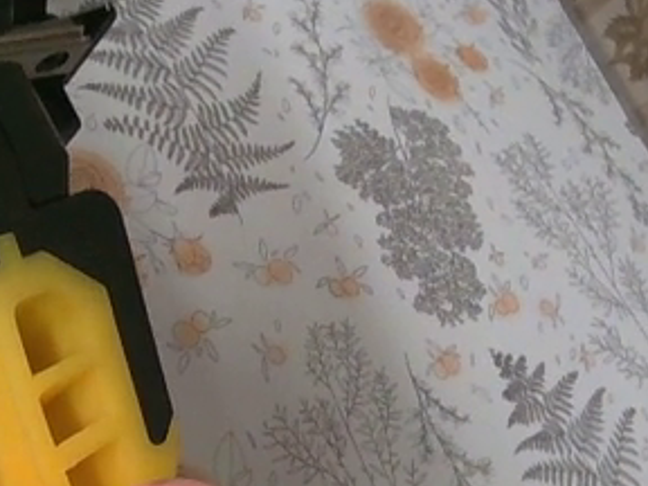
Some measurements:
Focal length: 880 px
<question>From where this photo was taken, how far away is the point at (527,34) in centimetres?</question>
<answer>60.3</answer>
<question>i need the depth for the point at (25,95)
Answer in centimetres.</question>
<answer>11.6</answer>
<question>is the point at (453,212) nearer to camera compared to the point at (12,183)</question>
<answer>nope</answer>
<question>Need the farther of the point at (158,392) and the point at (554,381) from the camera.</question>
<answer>point at (554,381)</answer>
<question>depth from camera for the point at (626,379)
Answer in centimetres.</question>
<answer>49.3</answer>
